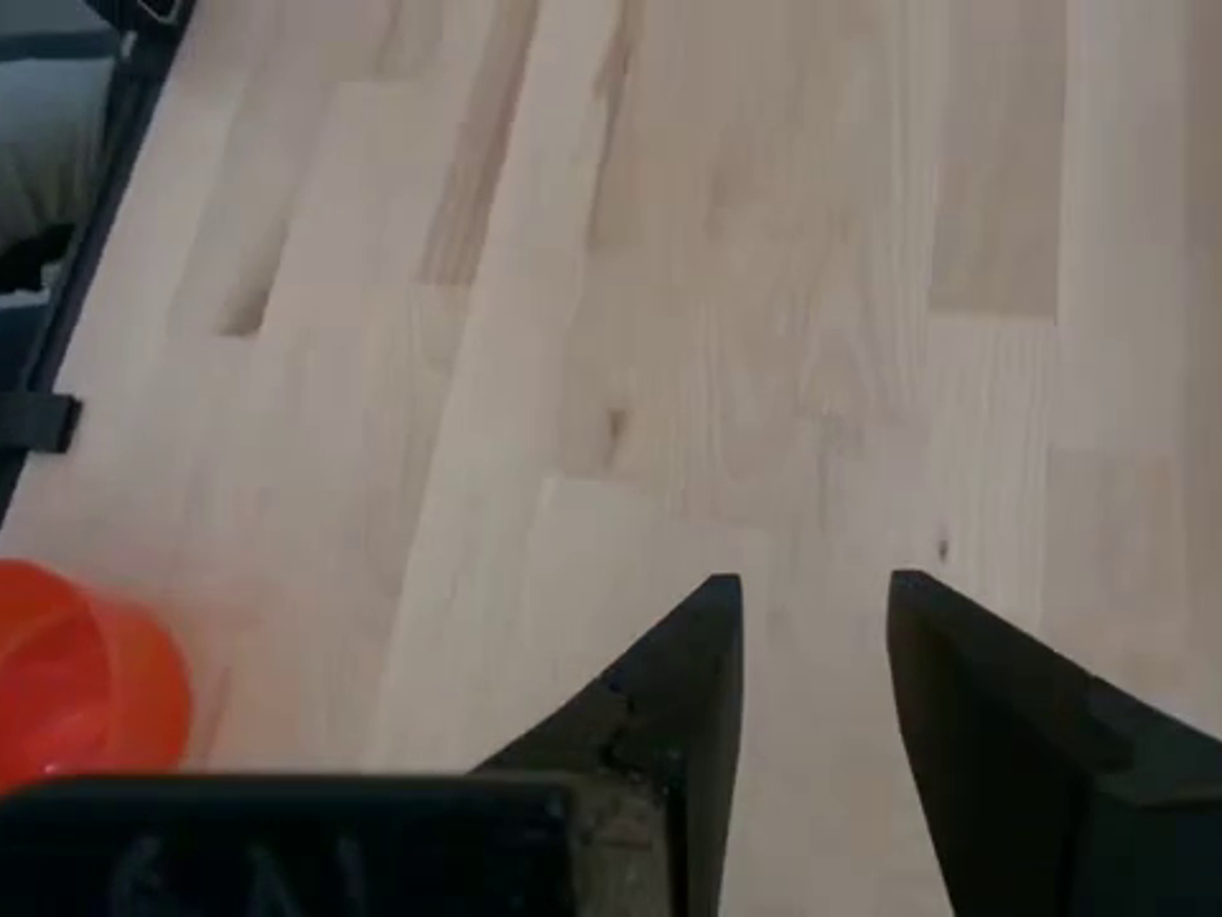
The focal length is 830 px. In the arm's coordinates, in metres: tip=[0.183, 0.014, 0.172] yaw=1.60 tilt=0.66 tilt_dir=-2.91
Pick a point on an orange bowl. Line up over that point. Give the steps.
Orange bowl: at (52, 686)
Where the gripper would land: (837, 672)
Error right in the picture ≈ -0.303 m
Error up in the picture ≈ -0.006 m
Picture right, in the arm's axes = (cos(yaw), sin(yaw)) = (cos(1.60), sin(1.60)) = (-0.029, 1.000)
Picture up, in the arm's axes = (-sin(yaw), cos(yaw)) = (-1.000, -0.029)
Move = error right * picture right + error up * picture up = -0.303 * (-0.029, 1.000) + (-0.006) * (-1.000, -0.029) = (0.015, -0.303) m
Target = tip + move = (0.183, 0.014) + (0.015, -0.303) = (0.198, -0.289) m
Distance to move = sqrt(0.015^2 + (-0.303)^2) = 0.303 m
Lined up before moving (within 0.02 m)? 0.303 >= 0.02, so no
